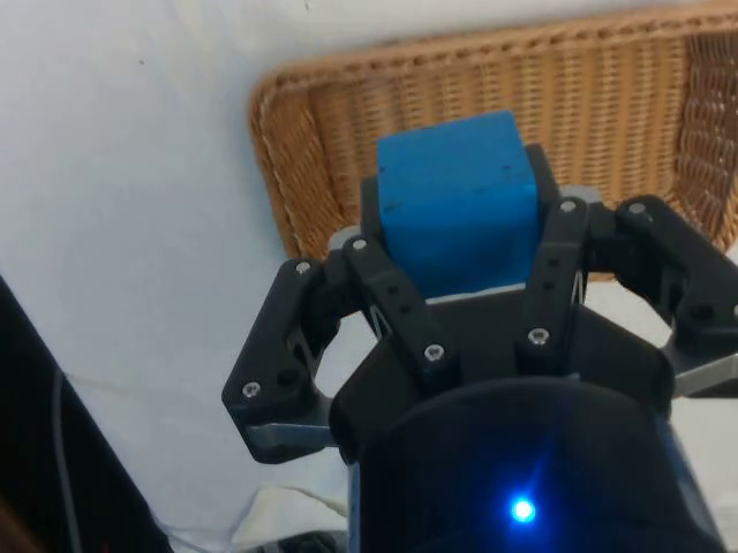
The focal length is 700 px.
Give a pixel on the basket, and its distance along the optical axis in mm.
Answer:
(347, 149), 471 mm

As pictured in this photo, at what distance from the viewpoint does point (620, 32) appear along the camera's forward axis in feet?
1.216

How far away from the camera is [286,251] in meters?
0.472

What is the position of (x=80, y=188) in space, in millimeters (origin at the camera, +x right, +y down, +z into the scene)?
(-212, -73, 514)

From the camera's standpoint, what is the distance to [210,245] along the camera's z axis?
549 millimetres

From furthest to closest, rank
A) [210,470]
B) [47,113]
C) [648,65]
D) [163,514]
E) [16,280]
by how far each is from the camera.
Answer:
[163,514] > [210,470] > [16,280] > [47,113] > [648,65]

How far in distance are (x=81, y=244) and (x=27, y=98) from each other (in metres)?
0.123

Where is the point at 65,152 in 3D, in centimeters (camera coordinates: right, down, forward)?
(-21.4, -9.5, 49.4)

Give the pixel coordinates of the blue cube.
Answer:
[458, 202]

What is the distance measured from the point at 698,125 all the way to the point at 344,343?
1.068 feet

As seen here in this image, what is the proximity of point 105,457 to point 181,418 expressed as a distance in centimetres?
12.0

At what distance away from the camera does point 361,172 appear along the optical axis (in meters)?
0.483

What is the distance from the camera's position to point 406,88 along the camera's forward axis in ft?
1.451

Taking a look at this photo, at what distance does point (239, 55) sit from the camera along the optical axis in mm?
445

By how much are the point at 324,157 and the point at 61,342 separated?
315 millimetres

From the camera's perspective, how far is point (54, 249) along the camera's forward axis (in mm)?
552

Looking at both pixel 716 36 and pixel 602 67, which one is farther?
pixel 602 67

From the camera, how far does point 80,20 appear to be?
1.416ft

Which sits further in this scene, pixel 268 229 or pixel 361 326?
pixel 361 326
